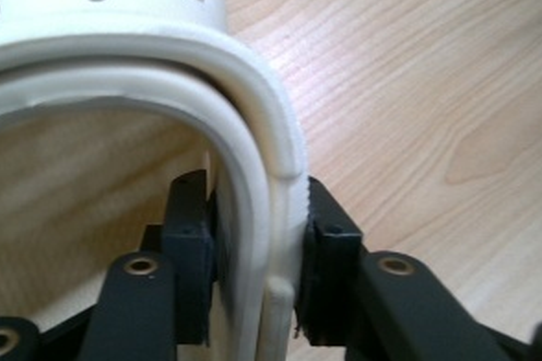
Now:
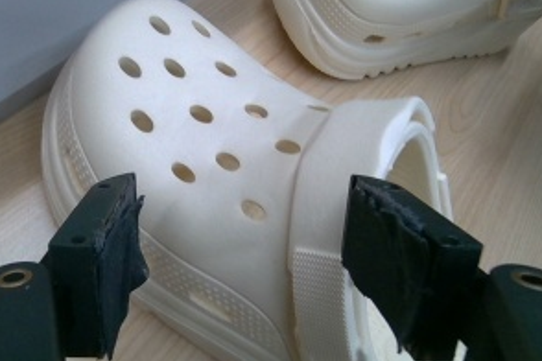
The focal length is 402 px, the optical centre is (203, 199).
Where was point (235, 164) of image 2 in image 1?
out of view
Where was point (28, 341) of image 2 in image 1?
on the gripper
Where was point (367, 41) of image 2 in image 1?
out of view
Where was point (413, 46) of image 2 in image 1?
out of view
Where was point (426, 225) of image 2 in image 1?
on the gripper
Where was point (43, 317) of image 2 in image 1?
on the gripper
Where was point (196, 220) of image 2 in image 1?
out of view
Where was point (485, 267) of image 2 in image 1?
on the gripper
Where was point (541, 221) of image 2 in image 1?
out of view
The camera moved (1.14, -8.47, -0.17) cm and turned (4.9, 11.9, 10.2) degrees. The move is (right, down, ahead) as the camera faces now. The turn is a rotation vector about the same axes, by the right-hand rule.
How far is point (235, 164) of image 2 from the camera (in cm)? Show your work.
Match in image 1: out of view, so can't triangulate
Depth by eye ≈ 14.2 cm
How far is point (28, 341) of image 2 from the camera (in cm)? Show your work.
Match in image 1: it moves with the camera, so can't triangulate
Depth by eye ≈ 5.6 cm
